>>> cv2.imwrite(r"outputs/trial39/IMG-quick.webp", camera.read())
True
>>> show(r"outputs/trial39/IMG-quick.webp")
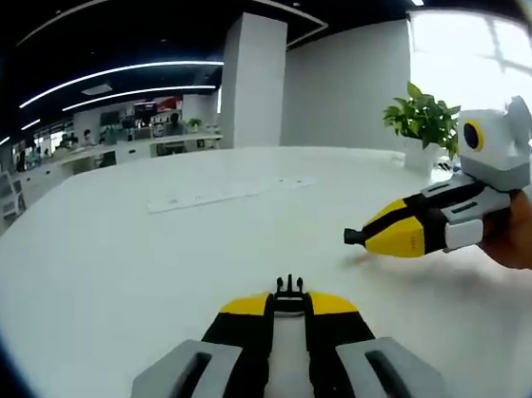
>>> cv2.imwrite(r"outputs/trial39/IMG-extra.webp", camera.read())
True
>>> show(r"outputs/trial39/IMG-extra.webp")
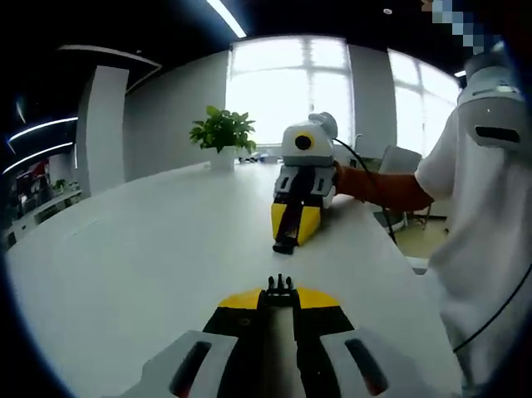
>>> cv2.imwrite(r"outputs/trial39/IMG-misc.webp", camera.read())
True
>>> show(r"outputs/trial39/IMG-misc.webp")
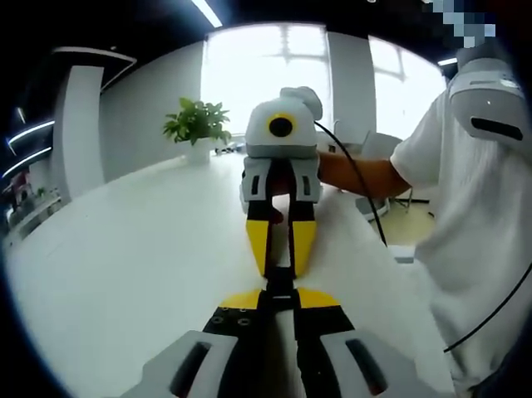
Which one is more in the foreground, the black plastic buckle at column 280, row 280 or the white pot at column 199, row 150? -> black plastic buckle
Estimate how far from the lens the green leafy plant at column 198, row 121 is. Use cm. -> 71.3
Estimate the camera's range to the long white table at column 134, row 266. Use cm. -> 14.1
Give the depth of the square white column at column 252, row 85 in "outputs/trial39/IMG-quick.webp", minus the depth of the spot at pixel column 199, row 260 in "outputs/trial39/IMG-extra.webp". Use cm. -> 214.1
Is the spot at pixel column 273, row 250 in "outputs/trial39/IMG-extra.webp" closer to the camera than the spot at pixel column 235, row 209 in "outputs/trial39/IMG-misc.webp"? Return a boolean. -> true
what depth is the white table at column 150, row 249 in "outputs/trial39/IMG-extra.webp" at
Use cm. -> 17.5
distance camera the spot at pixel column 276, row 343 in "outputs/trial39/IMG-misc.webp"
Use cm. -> 8.7
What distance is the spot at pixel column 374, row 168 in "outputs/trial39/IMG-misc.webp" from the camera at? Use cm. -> 28.5
